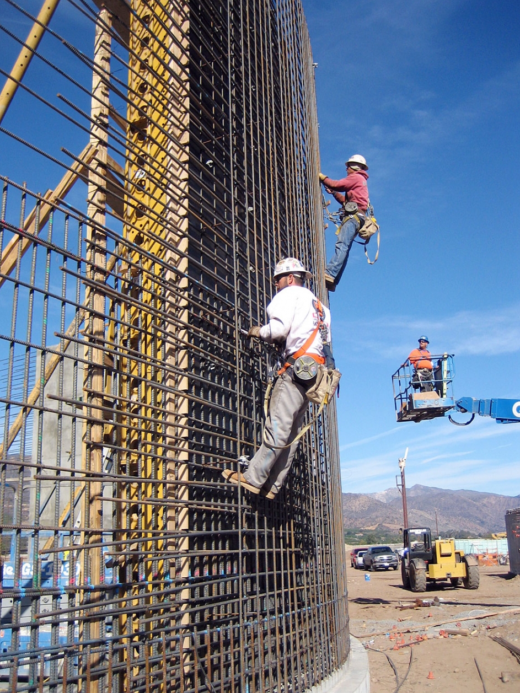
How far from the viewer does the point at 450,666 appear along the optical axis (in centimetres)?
992

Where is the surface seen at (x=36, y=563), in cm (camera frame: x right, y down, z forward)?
(-92, 89, 255)

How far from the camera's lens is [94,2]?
5.49 meters

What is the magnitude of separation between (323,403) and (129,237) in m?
2.03

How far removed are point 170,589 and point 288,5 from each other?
25.1 ft

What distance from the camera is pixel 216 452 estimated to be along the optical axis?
15.6 ft

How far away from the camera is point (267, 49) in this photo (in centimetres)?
690

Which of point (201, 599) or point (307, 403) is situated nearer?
point (201, 599)

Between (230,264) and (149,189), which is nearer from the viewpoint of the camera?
(149,189)

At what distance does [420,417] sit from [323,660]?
11112mm

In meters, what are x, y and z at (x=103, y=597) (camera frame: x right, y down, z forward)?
(-0.81, 1.30, 3.20)

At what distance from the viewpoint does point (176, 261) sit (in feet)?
14.9

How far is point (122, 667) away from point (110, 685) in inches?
5.6

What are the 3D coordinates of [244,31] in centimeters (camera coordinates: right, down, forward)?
(-16, -318, 625)

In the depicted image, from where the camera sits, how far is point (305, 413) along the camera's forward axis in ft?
16.9

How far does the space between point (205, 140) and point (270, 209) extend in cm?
138

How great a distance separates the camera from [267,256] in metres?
6.72

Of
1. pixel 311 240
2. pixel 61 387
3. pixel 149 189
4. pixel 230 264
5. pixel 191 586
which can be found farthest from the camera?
pixel 311 240

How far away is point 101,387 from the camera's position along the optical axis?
3.45m

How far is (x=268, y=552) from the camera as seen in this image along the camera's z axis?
509cm

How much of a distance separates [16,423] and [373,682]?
7.62 meters

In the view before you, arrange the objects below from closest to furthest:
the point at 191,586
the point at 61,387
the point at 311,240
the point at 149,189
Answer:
the point at 61,387
the point at 191,586
the point at 149,189
the point at 311,240
